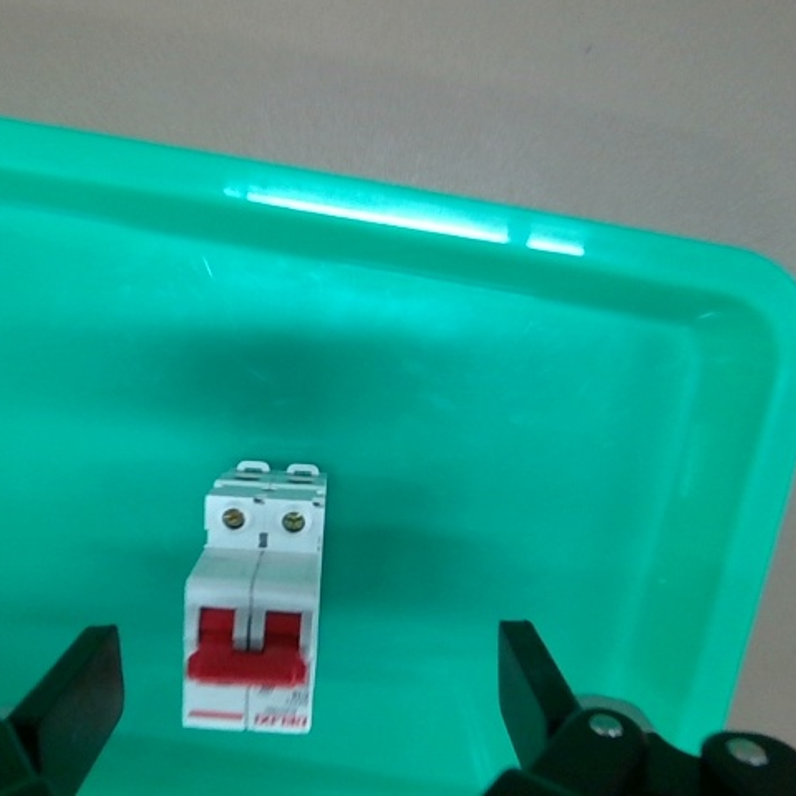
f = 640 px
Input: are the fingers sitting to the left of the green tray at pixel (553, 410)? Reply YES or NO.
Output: YES
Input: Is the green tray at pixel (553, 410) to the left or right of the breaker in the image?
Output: right
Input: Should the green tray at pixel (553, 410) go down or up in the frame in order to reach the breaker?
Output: down
